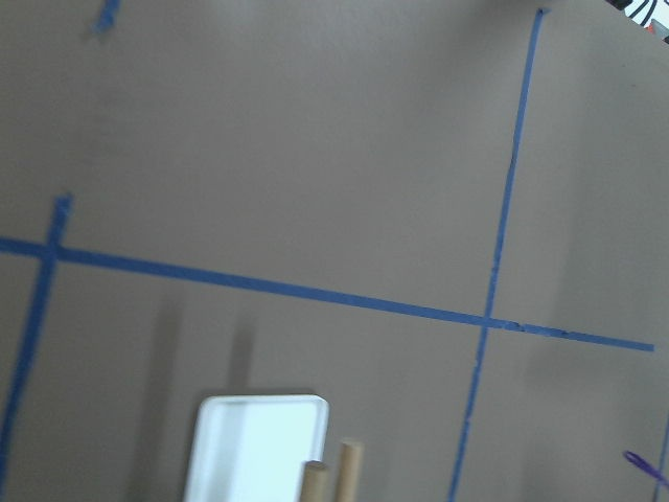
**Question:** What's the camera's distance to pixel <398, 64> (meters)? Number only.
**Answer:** 0.471

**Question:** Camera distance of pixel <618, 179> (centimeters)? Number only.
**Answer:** 62.0

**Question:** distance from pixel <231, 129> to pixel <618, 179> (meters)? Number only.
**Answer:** 0.499

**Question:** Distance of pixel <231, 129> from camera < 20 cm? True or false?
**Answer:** false

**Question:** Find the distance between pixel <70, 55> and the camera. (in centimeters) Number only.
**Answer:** 34.3

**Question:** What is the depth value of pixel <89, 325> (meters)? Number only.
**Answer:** 0.343

